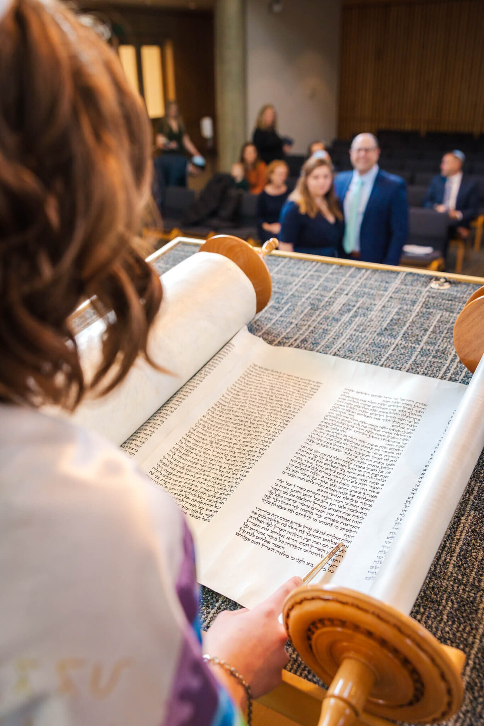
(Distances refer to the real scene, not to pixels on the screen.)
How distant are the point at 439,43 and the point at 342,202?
7415 mm

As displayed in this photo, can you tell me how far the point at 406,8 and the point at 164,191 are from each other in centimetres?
608

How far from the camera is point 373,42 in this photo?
896cm

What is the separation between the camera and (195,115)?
9.86 m

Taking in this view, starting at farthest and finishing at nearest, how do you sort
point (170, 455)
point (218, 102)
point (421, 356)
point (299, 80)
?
point (299, 80) > point (218, 102) > point (421, 356) > point (170, 455)

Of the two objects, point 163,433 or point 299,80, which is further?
point 299,80

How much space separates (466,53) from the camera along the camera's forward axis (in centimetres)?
853

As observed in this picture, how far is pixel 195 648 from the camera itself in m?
0.31

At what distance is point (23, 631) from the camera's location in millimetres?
268

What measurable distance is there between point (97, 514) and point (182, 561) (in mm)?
72

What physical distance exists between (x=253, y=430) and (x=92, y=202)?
0.58 metres

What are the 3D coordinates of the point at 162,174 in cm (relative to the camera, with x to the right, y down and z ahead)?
(-73, -173, 531)

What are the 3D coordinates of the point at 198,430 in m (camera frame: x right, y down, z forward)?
(-0.06, 0.10, 0.81)

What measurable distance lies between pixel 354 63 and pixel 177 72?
112 inches

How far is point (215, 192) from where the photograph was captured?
461cm

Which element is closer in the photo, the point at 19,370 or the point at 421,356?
the point at 19,370

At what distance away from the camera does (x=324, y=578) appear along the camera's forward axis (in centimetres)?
58

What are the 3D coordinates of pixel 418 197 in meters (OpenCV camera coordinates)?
(1.52, -1.43, 4.98)

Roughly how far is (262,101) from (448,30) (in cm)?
331

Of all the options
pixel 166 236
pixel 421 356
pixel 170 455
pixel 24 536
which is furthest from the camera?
pixel 166 236

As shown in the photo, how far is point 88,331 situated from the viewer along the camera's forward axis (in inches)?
31.6

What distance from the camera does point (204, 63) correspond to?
974 centimetres

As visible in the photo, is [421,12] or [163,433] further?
[421,12]
